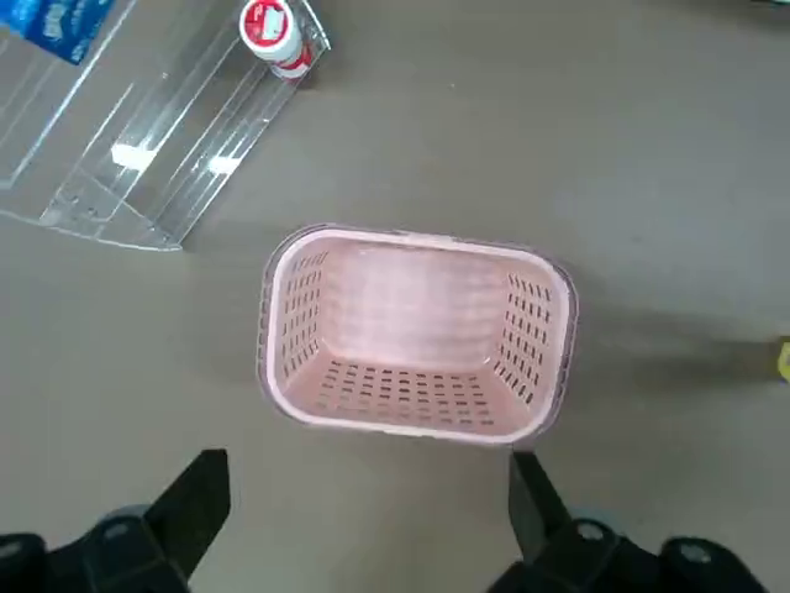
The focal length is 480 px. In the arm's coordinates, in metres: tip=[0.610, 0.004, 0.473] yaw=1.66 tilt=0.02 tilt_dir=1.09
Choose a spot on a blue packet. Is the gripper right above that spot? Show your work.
Blue packet: at (64, 27)
Going straight down, the gripper lands at: (389, 292)
Offset right in the image ≈ -0.239 m
Offset up in the image ≈ 0.230 m
Image right, in the arm's axes = (cos(yaw), sin(yaw)) = (cos(1.66), sin(1.66)) = (-0.089, 0.996)
Image up, in the arm's axes = (-sin(yaw), cos(yaw)) = (-0.996, -0.089)
Move = offset right × image right + offset up × image up = -0.239 × (-0.089, 0.996) + 0.230 × (-0.996, -0.089) = (-0.208, -0.259) m
Target = tip + move = (0.610, 0.004) + (-0.208, -0.259) = (0.402, -0.255) m
Distance to move = √((-0.208)² + (-0.259)²) = 0.332 m
Lined up (within 0.02 m)? 0.332 ≥ 0.02, so no
